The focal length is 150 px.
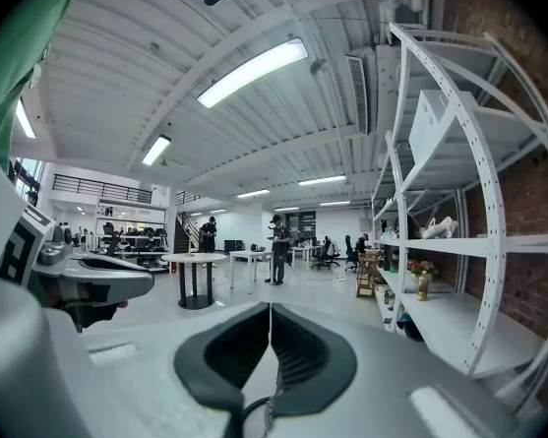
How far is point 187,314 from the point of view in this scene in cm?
158.2

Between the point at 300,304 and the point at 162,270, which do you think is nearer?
the point at 300,304

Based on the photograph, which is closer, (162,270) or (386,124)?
(386,124)

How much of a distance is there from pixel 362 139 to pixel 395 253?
7.248ft

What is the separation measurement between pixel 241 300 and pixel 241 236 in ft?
9.629

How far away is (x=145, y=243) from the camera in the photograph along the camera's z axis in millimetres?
3178

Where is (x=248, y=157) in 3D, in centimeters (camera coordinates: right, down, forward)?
(-56.1, -136.2, 318.2)

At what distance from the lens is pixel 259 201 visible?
4968 mm

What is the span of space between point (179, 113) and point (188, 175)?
2.553 meters

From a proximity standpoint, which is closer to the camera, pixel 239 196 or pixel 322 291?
pixel 322 291

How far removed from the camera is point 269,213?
5.224 metres

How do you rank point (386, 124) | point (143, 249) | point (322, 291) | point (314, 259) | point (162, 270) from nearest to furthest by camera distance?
point (386, 124), point (322, 291), point (143, 249), point (162, 270), point (314, 259)

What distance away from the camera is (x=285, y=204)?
534.6 cm

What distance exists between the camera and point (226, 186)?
4.811 m

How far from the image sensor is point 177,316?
1.487 metres

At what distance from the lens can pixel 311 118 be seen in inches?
84.26

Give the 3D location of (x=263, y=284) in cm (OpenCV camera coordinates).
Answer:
(-24.3, 149.1, 315.6)

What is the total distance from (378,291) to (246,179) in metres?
4.390

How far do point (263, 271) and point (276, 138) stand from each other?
12.127 ft

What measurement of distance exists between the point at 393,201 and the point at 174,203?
17.398 ft

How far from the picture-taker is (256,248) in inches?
131.71

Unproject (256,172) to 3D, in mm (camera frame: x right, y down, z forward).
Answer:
(-496, -1313, 4126)

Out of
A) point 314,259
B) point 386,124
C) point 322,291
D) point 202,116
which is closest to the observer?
point 386,124
